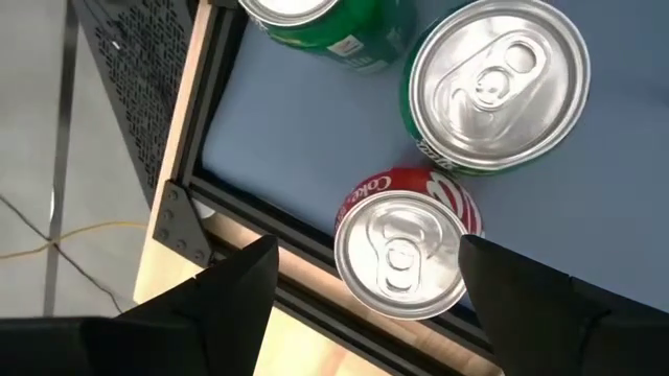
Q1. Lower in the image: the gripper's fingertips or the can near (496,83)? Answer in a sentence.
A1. The gripper's fingertips are lower in the image.

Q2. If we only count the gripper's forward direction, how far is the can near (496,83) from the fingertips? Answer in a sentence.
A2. Counting only the direction the gripper points, the can near (496,83) is ahead of the jaw tips by 3.4 cm.

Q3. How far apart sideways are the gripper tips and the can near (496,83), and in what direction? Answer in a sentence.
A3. The lateral move that lines the hand up with the can near (496,83) is 4.8 cm to the right.

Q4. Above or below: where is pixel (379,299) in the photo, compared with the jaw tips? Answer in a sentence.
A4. Pixel (379,299) appears below the jaw tips in the photo.

